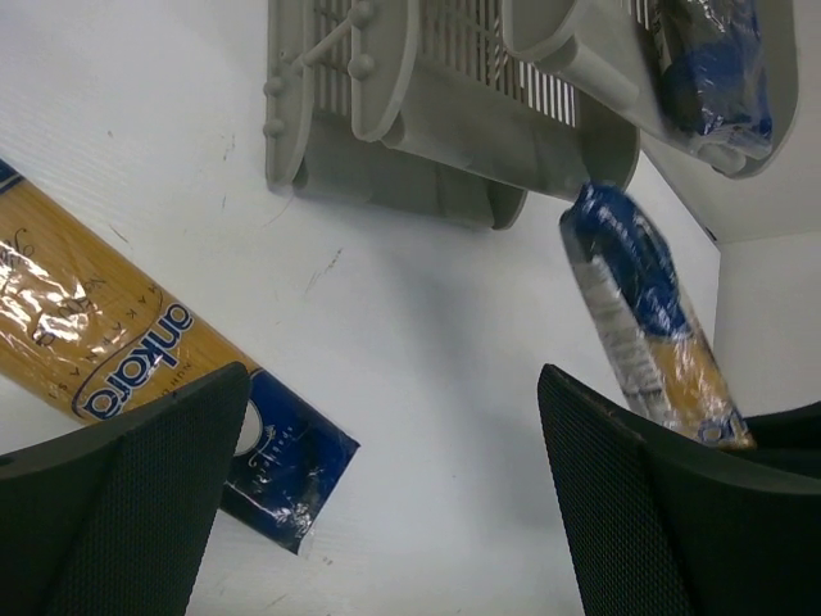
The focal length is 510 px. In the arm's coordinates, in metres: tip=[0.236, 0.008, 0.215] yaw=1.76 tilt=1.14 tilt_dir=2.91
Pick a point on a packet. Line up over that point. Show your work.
Packet: pixel (651, 334)
Going straight down, the gripper lands at: (186, 364)
Error right in the picture ≈ 0.192 m
Error up in the picture ≈ 0.018 m
Picture right, in the arm's axes = (cos(yaw), sin(yaw)) = (cos(1.76), sin(1.76)) = (-0.188, 0.982)
Picture up, in the arm's axes = (-sin(yaw), cos(yaw)) = (-0.982, -0.188)
Move = error right × picture right + error up × picture up = 0.192 × (-0.188, 0.982) + 0.018 × (-0.982, -0.188) = (-0.054, 0.185) m
New position = tip + move = (0.236, 0.008) + (-0.054, 0.185) = (0.182, 0.193) m
Length of the move = √((-0.054)² + 0.185²) = 0.193 m
Already lined up (within 0.02 m)? 0.193 ≥ 0.02, so no
